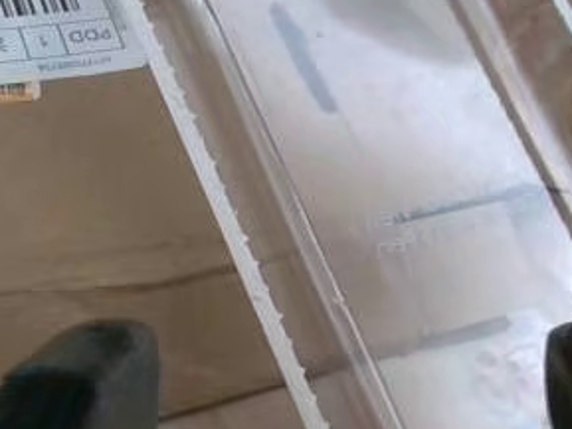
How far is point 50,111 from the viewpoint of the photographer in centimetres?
18.2

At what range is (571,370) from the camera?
3.63 inches

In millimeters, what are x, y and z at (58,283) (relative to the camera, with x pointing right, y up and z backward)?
(-46, -14, -163)

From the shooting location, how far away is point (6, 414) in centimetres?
6.9

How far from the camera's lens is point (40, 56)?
190mm

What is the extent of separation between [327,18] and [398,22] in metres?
0.019

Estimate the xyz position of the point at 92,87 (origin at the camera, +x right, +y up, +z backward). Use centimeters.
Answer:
(-4.5, 2.9, -18.9)

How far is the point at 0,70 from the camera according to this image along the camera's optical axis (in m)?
0.184

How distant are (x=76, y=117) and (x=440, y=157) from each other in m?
0.087

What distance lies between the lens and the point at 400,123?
20.1 cm

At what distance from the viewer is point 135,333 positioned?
3.75 inches

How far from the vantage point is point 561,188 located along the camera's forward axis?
211 mm

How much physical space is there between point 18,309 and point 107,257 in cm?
2.1

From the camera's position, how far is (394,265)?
187mm

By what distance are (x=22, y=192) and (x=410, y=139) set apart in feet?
0.302

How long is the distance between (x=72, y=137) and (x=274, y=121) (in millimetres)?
47

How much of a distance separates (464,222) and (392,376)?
1.68 inches

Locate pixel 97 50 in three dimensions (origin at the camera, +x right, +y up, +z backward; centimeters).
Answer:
(-4.5, 3.9, -19.5)
